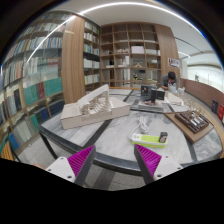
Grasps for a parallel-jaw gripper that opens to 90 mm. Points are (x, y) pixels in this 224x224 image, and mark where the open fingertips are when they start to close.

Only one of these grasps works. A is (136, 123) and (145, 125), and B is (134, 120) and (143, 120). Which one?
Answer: A

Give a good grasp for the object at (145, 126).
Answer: [[136, 124], [146, 124]]

